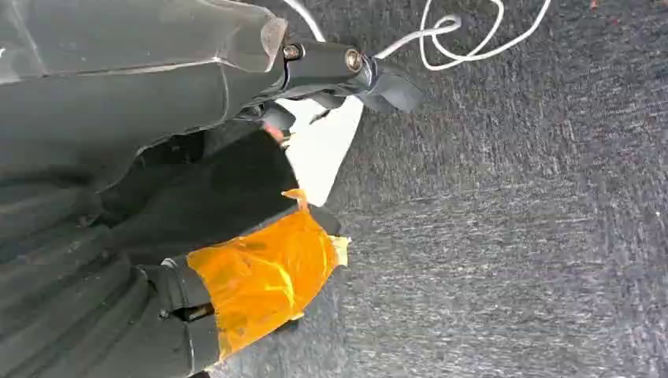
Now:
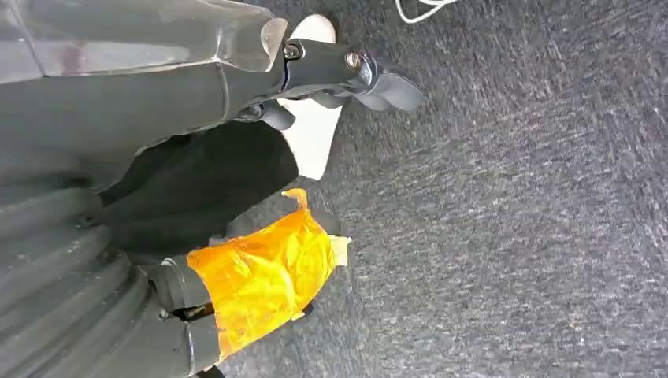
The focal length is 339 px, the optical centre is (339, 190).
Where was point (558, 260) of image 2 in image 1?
[536, 336]
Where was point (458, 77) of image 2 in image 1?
[470, 135]
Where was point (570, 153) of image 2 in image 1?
[566, 236]
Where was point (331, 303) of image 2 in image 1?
[316, 324]
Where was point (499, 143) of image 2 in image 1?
[499, 210]
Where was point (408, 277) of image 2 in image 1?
[391, 317]
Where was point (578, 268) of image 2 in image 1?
[554, 349]
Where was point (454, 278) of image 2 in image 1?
[435, 329]
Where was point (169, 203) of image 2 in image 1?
[170, 230]
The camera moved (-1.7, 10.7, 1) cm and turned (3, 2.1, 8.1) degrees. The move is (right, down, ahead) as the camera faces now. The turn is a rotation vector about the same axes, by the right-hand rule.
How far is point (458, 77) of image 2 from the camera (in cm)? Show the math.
In image 1: (470, 135)
Lens distortion: small
Without the rotation = (470, 135) rotated by (-3, -2.1, -8.1) degrees = (447, 137)
Parallax in y = 137 - 77 = 60 px
Pixels from centre = 137 - 190 = -53 px
Depth = (focal length · move down - pixels from centre · move ahead) / parallax = (339 · 10.7 - (-53) · 1) / 60 = (3627.3 - (-53)) / 60 = 3680.3 / 60 = 61.3 cm
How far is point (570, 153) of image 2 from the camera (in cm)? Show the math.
In image 1: (566, 236)
Lens distortion: small
Without the rotation = (566, 236) rotated by (-3, -2.1, -8.1) degrees = (555, 222)
Parallax in y = 222 - 153 = 69 px
Pixels from centre = 222 - 190 = 32 px
Depth = (focal length · move down - pixels from centre · move ahead) / parallax = (339 · 10.7 - 32 · 1) / 69 = (3627.3 - 32) / 69 = 3595.3 / 69 = 52.1 cm
